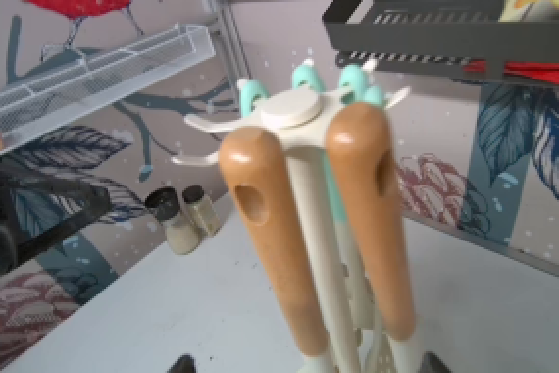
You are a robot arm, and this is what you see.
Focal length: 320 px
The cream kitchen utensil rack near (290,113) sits 8.8 centimetres from the gripper's fingertips.
